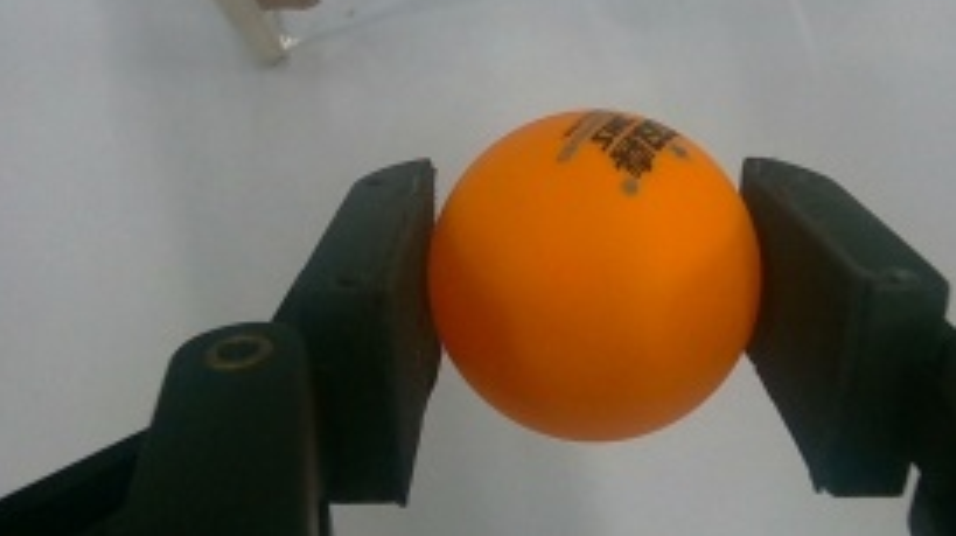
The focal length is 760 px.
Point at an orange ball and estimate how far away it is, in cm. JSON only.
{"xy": [597, 275], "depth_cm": 8.3}
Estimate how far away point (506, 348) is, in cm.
8.7
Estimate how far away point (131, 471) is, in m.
0.069
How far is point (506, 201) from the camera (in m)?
0.089
